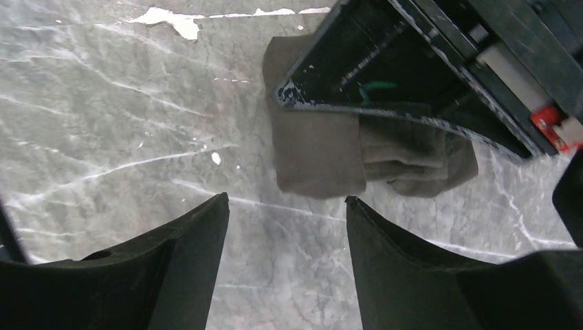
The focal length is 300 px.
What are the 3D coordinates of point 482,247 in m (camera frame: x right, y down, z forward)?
(0.166, 0.075, 0.264)

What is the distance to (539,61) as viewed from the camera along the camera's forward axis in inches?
3.71

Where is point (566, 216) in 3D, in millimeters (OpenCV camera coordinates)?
(131, 26, 144)

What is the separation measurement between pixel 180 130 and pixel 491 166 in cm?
23.3

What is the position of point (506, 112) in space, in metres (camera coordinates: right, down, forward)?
(0.077, -0.019, 0.109)

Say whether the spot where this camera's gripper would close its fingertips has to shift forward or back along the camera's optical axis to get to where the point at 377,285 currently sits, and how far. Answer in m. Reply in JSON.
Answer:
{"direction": "back", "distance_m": 0.059}

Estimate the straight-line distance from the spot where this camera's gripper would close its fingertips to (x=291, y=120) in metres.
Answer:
0.047

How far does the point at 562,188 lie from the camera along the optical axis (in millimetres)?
152

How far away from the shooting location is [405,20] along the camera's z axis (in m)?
0.117

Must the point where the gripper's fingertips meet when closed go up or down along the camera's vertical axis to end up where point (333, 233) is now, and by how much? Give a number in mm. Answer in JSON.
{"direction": "down", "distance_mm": 36}

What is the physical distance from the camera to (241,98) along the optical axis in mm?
186

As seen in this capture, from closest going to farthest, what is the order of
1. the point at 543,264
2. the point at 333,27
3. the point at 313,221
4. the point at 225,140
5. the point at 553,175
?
the point at 543,264, the point at 333,27, the point at 225,140, the point at 313,221, the point at 553,175

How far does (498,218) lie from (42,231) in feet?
1.141

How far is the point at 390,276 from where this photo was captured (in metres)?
0.077

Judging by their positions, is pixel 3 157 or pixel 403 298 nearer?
pixel 403 298

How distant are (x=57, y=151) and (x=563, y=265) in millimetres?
229

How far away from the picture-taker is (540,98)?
103 mm

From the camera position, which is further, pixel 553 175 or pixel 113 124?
pixel 553 175

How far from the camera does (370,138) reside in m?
0.179

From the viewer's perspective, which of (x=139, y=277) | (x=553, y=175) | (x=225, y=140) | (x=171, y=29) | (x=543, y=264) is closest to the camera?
(x=543, y=264)

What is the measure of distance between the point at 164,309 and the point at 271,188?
13.4cm

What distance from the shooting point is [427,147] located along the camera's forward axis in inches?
7.44

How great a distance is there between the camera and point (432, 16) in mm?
104

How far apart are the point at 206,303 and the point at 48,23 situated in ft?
0.542

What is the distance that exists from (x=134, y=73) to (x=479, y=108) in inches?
6.99

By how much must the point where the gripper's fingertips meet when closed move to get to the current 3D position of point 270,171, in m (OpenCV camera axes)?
(-0.012, -0.013, 0.057)

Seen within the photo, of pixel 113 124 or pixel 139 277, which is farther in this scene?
pixel 113 124
